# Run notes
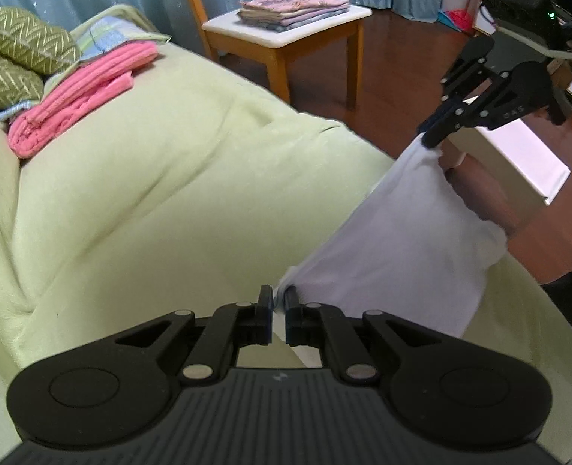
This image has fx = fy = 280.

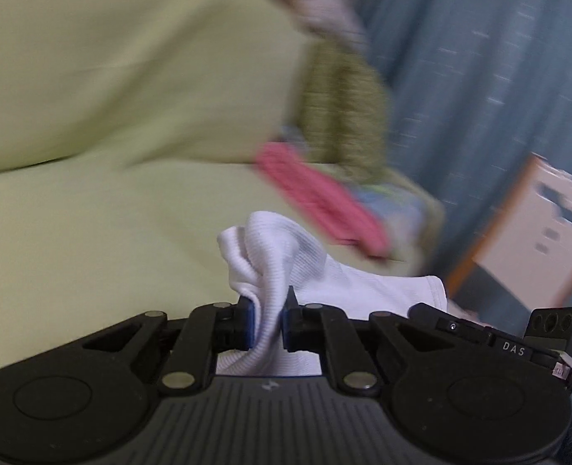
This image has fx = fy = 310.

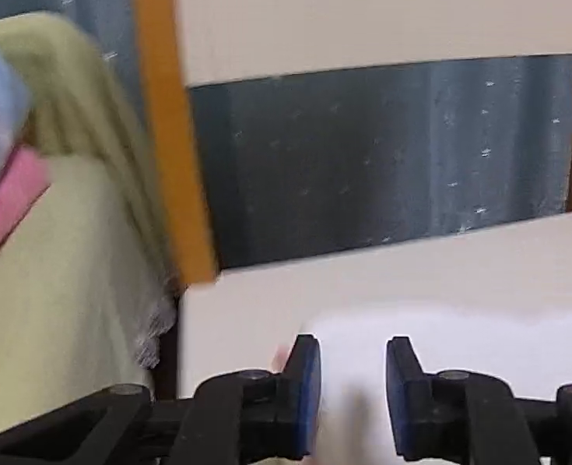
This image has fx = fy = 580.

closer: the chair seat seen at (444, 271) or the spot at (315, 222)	the chair seat seen at (444, 271)
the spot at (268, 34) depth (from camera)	37 cm
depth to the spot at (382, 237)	101 cm
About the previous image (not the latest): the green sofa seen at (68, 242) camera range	37 cm
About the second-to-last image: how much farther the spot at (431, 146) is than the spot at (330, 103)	40 cm
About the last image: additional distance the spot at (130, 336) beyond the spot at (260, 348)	24 cm
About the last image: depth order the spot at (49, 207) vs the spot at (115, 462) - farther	the spot at (49, 207)
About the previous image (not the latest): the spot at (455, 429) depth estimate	4 cm
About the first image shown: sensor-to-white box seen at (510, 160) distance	41 cm
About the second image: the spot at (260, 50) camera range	63 cm
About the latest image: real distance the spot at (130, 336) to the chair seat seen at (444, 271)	35 cm
